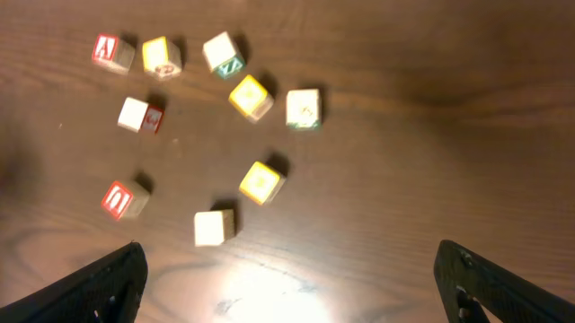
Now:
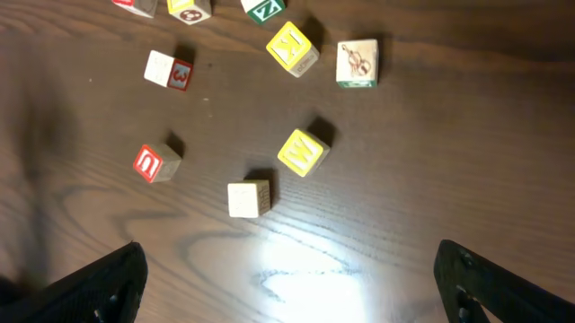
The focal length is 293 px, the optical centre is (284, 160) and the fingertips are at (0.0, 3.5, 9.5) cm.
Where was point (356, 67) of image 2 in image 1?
[303, 111]
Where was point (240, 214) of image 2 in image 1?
[206, 242]
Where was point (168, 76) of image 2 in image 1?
[142, 119]
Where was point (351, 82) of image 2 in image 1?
[300, 123]
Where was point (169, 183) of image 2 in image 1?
[136, 219]
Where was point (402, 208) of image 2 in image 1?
[348, 227]
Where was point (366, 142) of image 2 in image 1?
[315, 172]
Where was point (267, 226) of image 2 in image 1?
[232, 253]
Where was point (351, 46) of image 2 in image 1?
[299, 94]
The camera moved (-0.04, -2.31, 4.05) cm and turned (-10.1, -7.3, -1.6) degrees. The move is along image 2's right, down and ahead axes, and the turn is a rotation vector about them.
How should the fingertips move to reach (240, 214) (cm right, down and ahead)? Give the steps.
Match in image 1: (206, 242)
Lens distortion: small
Without the rotation = (206, 242) rotated by (10.1, 7.3, 1.6) degrees = (245, 185)
Disparity in y = 185 - 214 = -29 px
Pixels from centre = 185 - 160 = 25 px
Depth = (focal length * move down - pixels from centre * move ahead) / disparity = (293 * (-2.31) - 25 * 4.05) / (-29) = (-676.83 - 101.25) / (-29) = -778.08 / (-29) = 26.8 cm
Right of the camera = (x - centre x) * depth / focal length = (240 - 284) * 26.8 / 293 = -4.0 cm
Down from the camera = (y - centre y) * depth / focal length = (214 - 160) * 26.8 / 293 = 4.9 cm
From the fingertips = (right, down, depth) - fingertips = (-4.0, 4.9, 26.8) - (0.0, 3.5, 9.5) = (-4.0, 1.4, 17.3) cm
Between the fingers? no
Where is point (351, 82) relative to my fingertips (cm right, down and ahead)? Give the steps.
Match in image 1: (300, 123)
Lens distortion: small
Without the rotation = (300, 123) rotated by (10.1, 7.3, 1.6) degrees = (341, 69)
Disparity in y = 69 - 82 = -13 px
Pixels from centre = 69 - 160 = -91 px
Depth = (focal length * move down - pixels from centre * move ahead) / disparity = (293 * (-2.31) - (-91) * 4.05) / (-13) = (-676.83 - (-368.55)) / (-13) = -308.28 / (-13) = 23.7 cm
Right of the camera = (x - centre x) * depth / focal length = (351 - 284) * 23.7 / 293 = 5.4 cm
Down from the camera = (y - centre y) * depth / focal length = (82 - 160) * 23.7 / 293 = -6.3 cm
From the fingertips = (right, down, depth) - fingertips = (5.4, -6.3, 23.7) - (0.0, 3.5, 9.5) = (5.4, -9.8, 14.2) cm
Between the fingers? no
